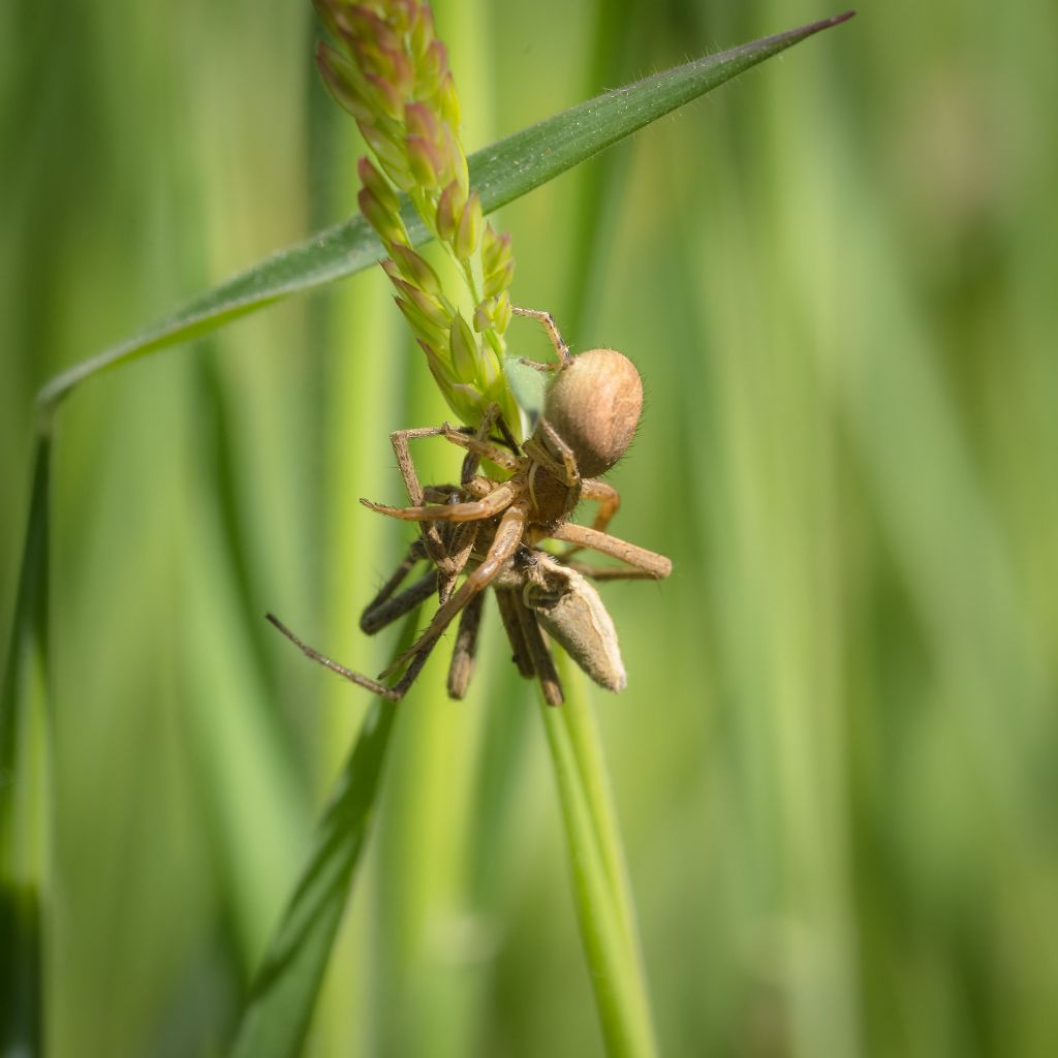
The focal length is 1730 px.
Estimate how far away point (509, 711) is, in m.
0.11
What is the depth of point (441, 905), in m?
0.11
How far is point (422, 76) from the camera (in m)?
0.07
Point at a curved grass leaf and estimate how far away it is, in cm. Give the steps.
Location: (488, 177)
Edges: (37, 399), (849, 11)
Apparent size = sqrt((849 - 37)**2 + (399 - 11)**2) = 900 px
Physical size ~ 4.2 cm
Depth = focal length * physical size / apparent size = 1730 * 4.2 / 900 = 8.1 cm
